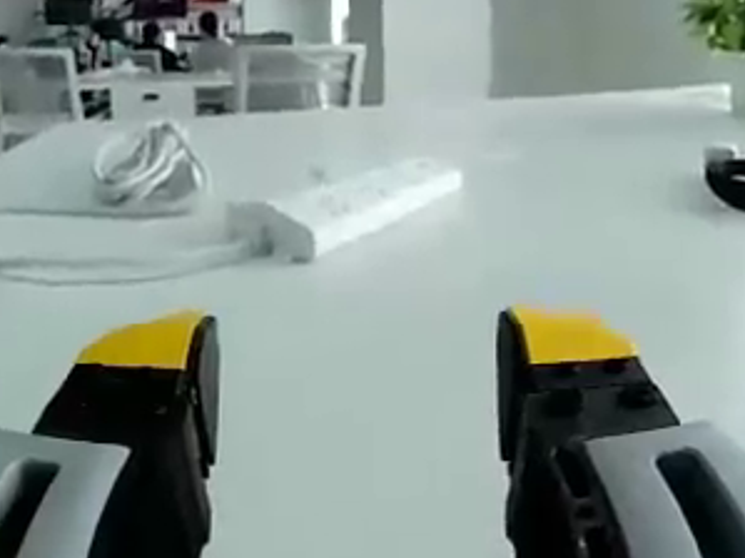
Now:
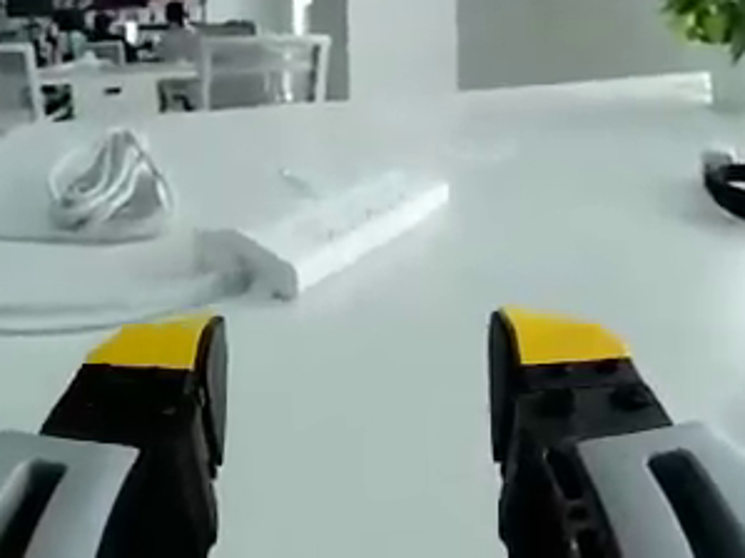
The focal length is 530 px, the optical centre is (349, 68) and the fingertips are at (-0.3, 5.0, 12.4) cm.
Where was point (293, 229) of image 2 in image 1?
[314, 202]
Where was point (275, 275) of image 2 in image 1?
[295, 242]
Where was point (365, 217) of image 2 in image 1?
[379, 197]
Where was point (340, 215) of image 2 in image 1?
[355, 194]
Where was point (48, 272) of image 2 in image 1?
[90, 237]
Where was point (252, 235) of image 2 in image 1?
[279, 206]
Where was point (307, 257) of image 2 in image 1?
[325, 226]
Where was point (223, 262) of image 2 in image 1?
[250, 232]
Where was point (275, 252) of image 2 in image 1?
[297, 221]
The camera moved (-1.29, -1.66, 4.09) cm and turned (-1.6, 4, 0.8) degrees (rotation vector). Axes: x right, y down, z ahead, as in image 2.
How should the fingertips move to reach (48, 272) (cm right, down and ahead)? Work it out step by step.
Same point in image 1: (90, 237)
Lens distortion: too large to triangulate
Depth by eye ≈ 28.1 cm
Right of the camera ≈ -19.2 cm
Down from the camera ≈ 13.1 cm
Offset = (right, down, depth) - fingertips = (-19.2, 13.1, 28.1) - (-0.3, 5.0, 12.4) = (-18.9, 8.1, 15.7) cm
Between the fingers? no
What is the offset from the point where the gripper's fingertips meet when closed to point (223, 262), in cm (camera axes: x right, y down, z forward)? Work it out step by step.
Same point in image 1: (250, 232)
Lens distortion: too large to triangulate
Depth by eye ≈ 31.3 cm
Right of the camera ≈ -8.0 cm
Down from the camera ≈ 12.3 cm
Offset = (right, down, depth) - fingertips = (-8.0, 12.3, 31.3) - (-0.3, 5.0, 12.4) = (-7.7, 7.3, 18.9) cm
Between the fingers? no
